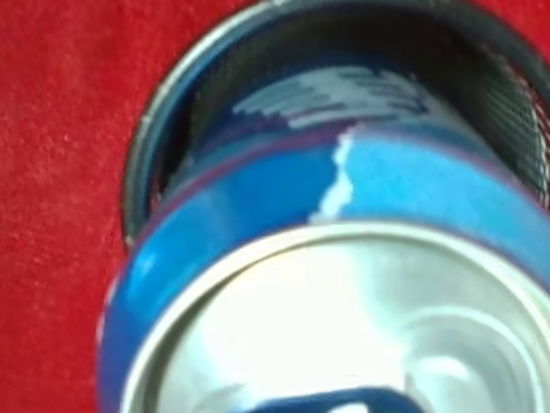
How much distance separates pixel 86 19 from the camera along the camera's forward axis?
0.883ft

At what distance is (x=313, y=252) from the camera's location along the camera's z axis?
10.5 cm

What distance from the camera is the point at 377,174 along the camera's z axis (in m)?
0.108

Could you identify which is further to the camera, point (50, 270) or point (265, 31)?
point (50, 270)

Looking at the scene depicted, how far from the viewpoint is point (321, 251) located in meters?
0.105

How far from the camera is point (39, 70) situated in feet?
0.896

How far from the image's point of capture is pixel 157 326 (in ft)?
0.345

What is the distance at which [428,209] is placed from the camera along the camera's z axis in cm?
10.6

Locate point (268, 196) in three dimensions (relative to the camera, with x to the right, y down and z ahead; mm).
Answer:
(-1, -1, 109)

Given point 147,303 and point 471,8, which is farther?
point 471,8

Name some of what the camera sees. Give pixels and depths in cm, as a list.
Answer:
- blue drink can (357, 407): 10.9 cm

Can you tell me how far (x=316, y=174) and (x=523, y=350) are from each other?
0.101 ft

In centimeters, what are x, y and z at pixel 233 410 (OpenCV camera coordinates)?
(-0.5, 2.3, 10.9)

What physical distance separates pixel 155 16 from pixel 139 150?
9.6 cm

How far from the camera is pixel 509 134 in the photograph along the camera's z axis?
205 millimetres

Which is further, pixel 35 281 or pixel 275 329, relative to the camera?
pixel 35 281

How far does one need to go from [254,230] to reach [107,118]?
17.9cm

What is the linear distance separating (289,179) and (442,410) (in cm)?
3.2
